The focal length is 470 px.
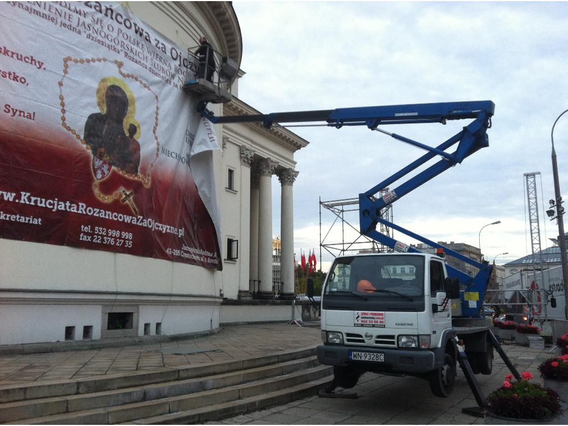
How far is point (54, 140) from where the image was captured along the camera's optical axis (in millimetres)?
9422

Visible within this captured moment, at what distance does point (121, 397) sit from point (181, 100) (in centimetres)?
917

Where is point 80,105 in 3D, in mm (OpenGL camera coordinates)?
(-4403, 2325, -10094)

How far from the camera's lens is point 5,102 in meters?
8.62

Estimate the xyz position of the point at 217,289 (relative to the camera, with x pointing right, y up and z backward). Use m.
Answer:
(-2.12, -2.42, -14.81)

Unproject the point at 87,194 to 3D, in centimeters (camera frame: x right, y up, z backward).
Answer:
(-424, 40, -1005)

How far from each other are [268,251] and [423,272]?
19.1 m

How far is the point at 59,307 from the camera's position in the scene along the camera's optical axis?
30.9 ft

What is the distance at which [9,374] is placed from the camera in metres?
6.52

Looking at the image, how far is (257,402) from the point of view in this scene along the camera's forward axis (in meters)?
7.09

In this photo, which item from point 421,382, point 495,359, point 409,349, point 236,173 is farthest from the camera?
point 236,173

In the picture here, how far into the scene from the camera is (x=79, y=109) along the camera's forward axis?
33.0ft

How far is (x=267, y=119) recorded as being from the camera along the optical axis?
13422 mm

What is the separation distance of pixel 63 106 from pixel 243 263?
52.2 ft

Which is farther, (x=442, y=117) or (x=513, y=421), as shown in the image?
(x=442, y=117)

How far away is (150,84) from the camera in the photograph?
39.6 ft

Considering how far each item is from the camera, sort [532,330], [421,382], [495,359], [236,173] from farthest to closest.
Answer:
[236,173]
[532,330]
[495,359]
[421,382]

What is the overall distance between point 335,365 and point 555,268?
72.4 feet

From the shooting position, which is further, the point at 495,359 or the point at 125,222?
the point at 495,359

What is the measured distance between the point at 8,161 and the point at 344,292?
656cm

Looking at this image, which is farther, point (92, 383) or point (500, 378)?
point (500, 378)

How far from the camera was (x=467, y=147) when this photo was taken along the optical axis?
1032 centimetres

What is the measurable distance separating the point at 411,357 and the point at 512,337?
1502 cm
